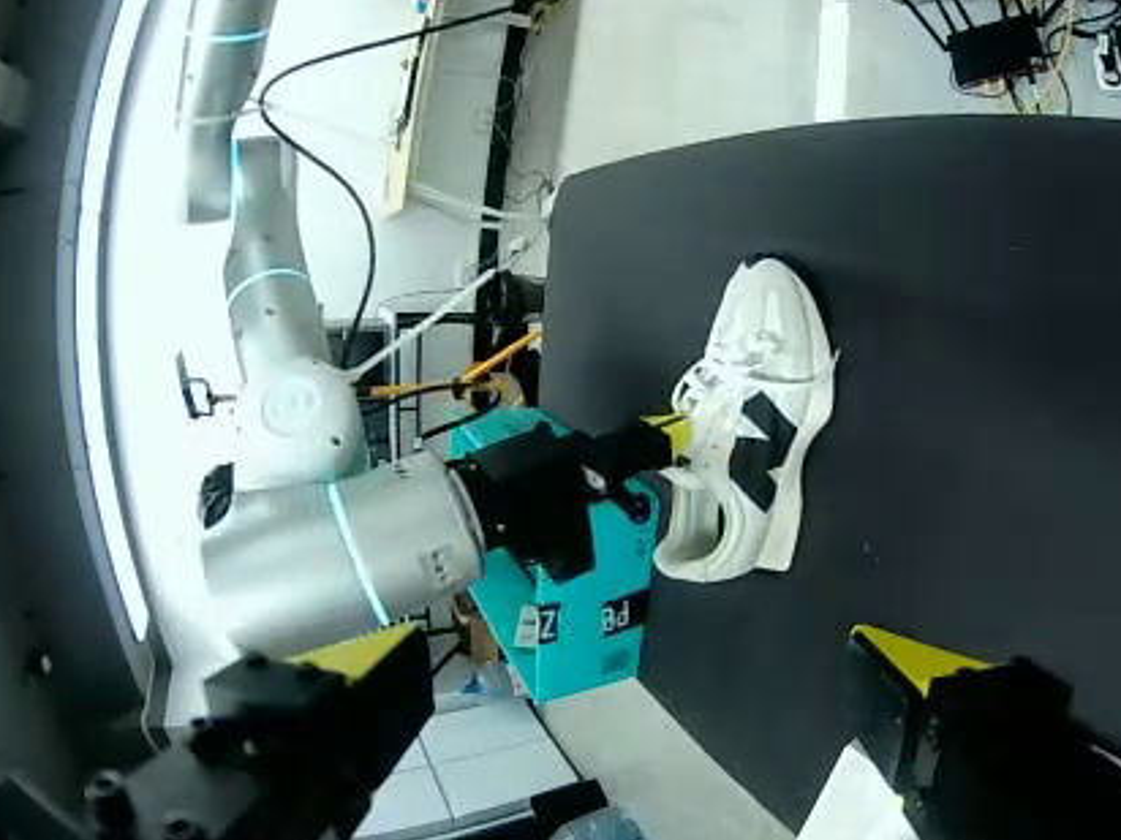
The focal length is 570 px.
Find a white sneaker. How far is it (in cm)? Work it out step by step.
Position in the image: (760, 392)
Endpoints: (734, 577), (768, 258)
Size in pixels = √((768 − 734)² + (577 − 258)²) = 321 px
True size ≈ 27.6 cm
Depth = focal length × true size / size in pixels = 570 × 27.6 / 321 = 49.0 cm
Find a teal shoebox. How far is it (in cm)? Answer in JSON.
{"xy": [572, 637], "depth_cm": 68.2}
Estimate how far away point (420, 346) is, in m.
3.205
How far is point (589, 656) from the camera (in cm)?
70.7
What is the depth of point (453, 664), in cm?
356.3
